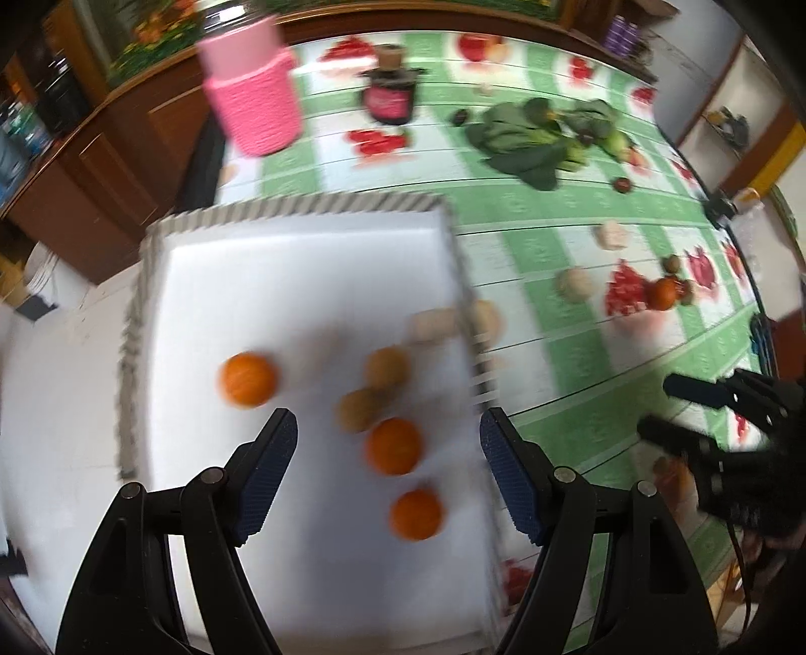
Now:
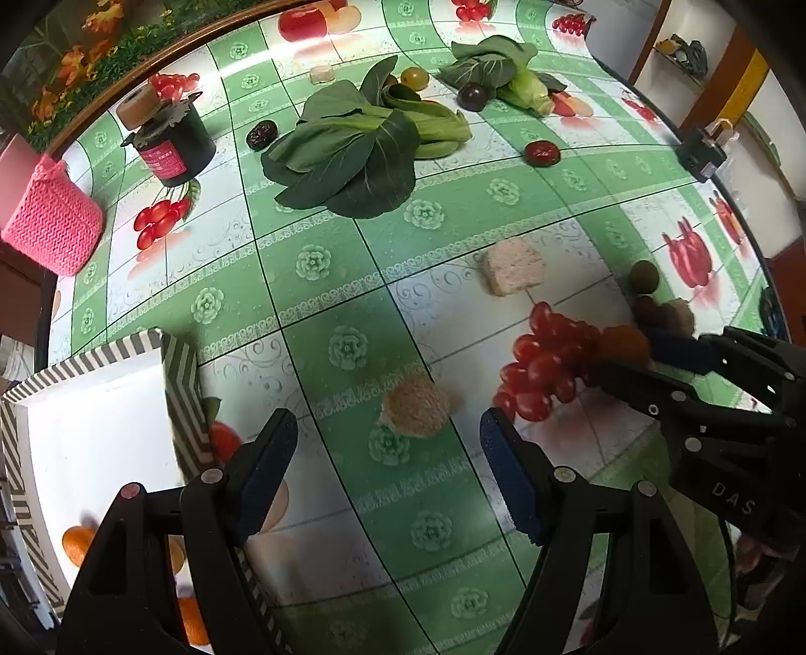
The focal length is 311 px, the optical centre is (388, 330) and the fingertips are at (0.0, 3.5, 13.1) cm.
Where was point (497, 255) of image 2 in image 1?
[608, 226]
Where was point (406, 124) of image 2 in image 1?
[563, 147]
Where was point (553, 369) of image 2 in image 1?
[630, 292]
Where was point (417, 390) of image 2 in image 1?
[572, 280]
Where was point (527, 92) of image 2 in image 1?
[615, 145]
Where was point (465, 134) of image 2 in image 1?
[585, 162]
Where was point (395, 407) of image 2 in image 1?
[562, 286]
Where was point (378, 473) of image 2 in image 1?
[554, 319]
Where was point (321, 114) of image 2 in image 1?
[514, 122]
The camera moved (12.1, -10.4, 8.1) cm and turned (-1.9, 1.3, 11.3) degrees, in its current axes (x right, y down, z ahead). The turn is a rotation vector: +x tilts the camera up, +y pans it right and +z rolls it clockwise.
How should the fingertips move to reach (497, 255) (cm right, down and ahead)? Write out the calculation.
In image 1: (608, 226)
Lens distortion: too large to triangulate
Depth by eye ≈ 14.0 cm
Right of the camera ≈ 5.3 cm
Down from the camera ≈ -3.6 cm
Offset = (right, down, depth) − fingertips = (5.3, -3.6, 14.0) − (0.0, 3.5, 13.1) = (5.3, -7.1, 0.9) cm
Between the fingers? no
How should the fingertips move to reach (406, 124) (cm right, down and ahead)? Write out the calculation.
In image 1: (563, 147)
Lens distortion: too large to triangulate
Depth by eye ≈ 14.5 cm
Right of the camera ≈ 1.0 cm
Down from the camera ≈ -11.4 cm
Offset = (right, down, depth) − fingertips = (1.0, -11.4, 14.5) − (0.0, 3.5, 13.1) = (1.0, -14.9, 1.4) cm
Between the fingers? no
